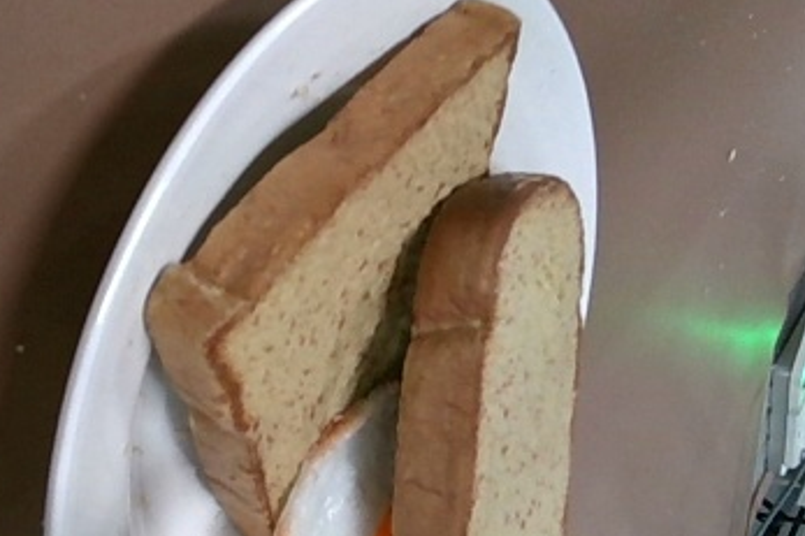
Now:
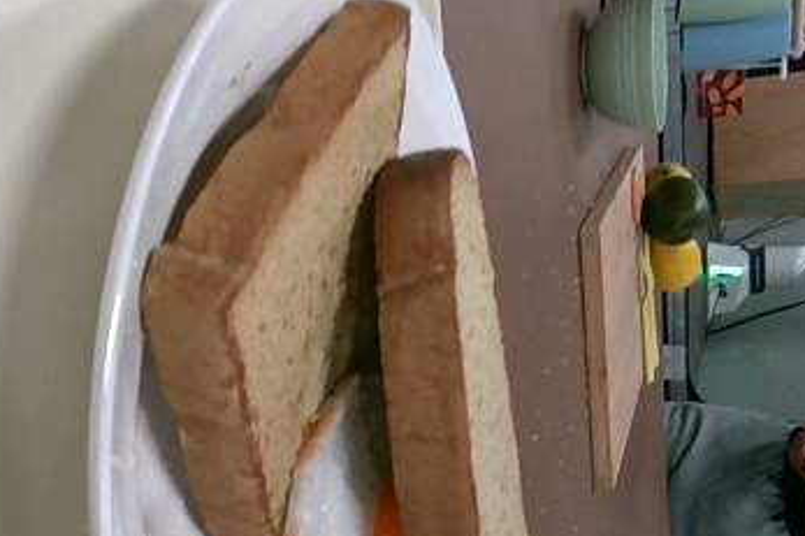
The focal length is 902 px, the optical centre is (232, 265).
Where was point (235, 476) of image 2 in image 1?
moved
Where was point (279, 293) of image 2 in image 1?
moved
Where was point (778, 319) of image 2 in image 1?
out of view
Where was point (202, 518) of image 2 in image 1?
moved
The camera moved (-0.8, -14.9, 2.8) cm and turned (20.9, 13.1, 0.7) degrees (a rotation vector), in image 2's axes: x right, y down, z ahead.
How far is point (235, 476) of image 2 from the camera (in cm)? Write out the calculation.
In image 1: it moved, so can't triangulate
Depth ≈ 18.6 cm
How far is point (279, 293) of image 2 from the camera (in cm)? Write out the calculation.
In image 1: it moved, so can't triangulate
Depth ≈ 18.0 cm
